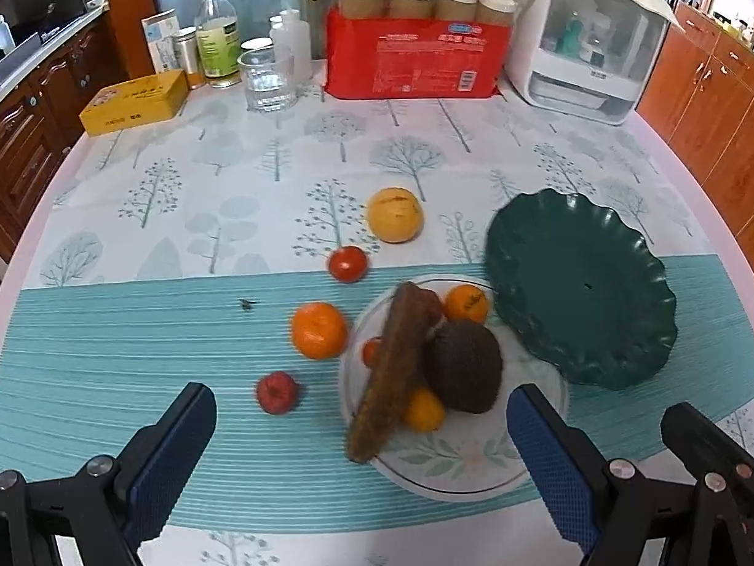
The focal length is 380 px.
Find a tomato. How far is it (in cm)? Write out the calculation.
Location: (347, 263)
Edge pixels: (326, 264), (369, 264)
Apparent size = 369 - 326 = 43 px
True size ≈ 3.8 cm
Depth = focal length * true size / apparent size = 380 * 3.8 / 43 = 33.6 cm
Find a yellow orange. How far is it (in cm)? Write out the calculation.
Location: (395, 213)
Edge pixels: (365, 215), (424, 215)
Apparent size = 424 - 365 = 59 px
True size ≈ 5.6 cm
Depth = focal length * true size / apparent size = 380 * 5.6 / 59 = 36.1 cm
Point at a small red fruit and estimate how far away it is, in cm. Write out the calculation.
Location: (278, 392)
Edge pixels: (269, 374), (288, 412)
Apparent size = sqrt((288 - 269)^2 + (412 - 374)^2) = 42 px
True size ≈ 3.1 cm
Depth = focal length * true size / apparent size = 380 * 3.1 / 42 = 28.0 cm
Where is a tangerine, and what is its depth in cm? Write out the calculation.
Location: (318, 330)
Edge pixels: (289, 330), (349, 330)
Apparent size = 349 - 289 = 60 px
True size ≈ 4.6 cm
Depth = focal length * true size / apparent size = 380 * 4.6 / 60 = 29.1 cm
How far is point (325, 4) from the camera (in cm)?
56.8
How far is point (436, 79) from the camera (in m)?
0.51
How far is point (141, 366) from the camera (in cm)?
29.5
